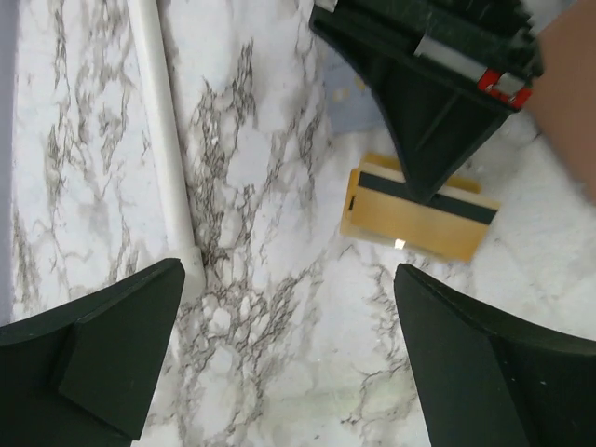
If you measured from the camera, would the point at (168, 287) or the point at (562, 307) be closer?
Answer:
Looks like the point at (168, 287).
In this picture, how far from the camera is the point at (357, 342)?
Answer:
305 mm, roughly.
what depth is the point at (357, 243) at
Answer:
The depth is 294 mm.
